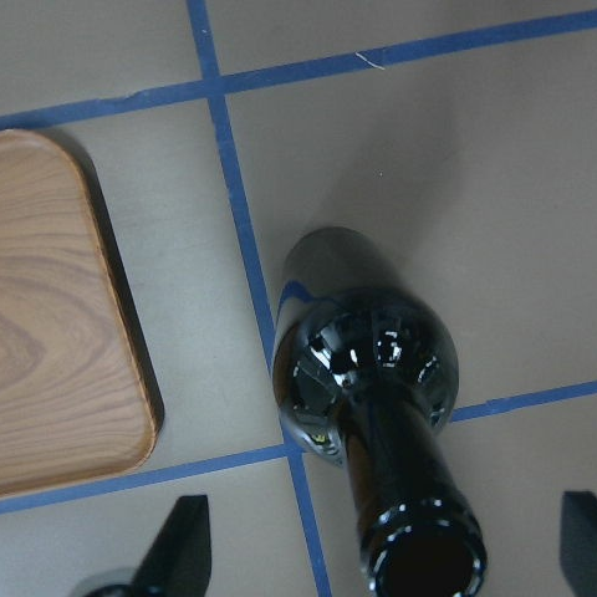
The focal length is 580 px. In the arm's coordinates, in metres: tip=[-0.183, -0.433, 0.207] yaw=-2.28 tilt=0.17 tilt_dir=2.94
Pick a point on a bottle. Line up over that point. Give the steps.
Bottle: at (365, 361)
Spot straight below the gripper: (381, 507)
Offset right in the picture ≈ 0.001 m
Offset up in the picture ≈ 0.026 m
Picture right, in the arm's axes = (cos(yaw), sin(yaw)) = (cos(-2.28), sin(-2.28)) = (-0.651, -0.759)
Picture up, in the arm's axes = (-sin(yaw), cos(yaw)) = (0.759, -0.651)
Move = offset right × picture right + offset up × picture up = 0.001 × (-0.651, -0.759) + 0.026 × (0.759, -0.651) = (0.019, -0.018) m
New position = tip + move = (-0.183, -0.433) + (0.019, -0.018) = (-0.164, -0.451) m
Distance to move = √(0.019² + (-0.018)²) = 0.026 m
Lined up to begin with (within 0.02 m)? 0.026 ≥ 0.02, so no
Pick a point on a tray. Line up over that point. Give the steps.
Tray: at (47, 394)
Spot straight below the gripper: (381, 507)
Offset right in the picture ≈ -0.184 m
Offset up in the picture ≈ -0.054 m (measured in the arm's xy plane; from this camera angle, the point appears above the landing spot)
Picture right, in the arm's axes = (cos(yaw), sin(yaw)) = (cos(-2.28), sin(-2.28)) = (-0.651, -0.759)
Picture up, in the arm's axes = (-sin(yaw), cos(yaw)) = (0.759, -0.651)
Move = offset right × picture right + offset up × picture up = -0.184 × (-0.651, -0.759) + (-0.054) × (0.759, -0.651) = (0.079, 0.175) m
New position = tip + move = (-0.183, -0.433) + (0.079, 0.175) = (-0.104, -0.258) m
Distance to move = √(0.079² + 0.175²) = 0.192 m
Lined up to begin with (within 0.02 m)? 0.192 ≥ 0.02, so no
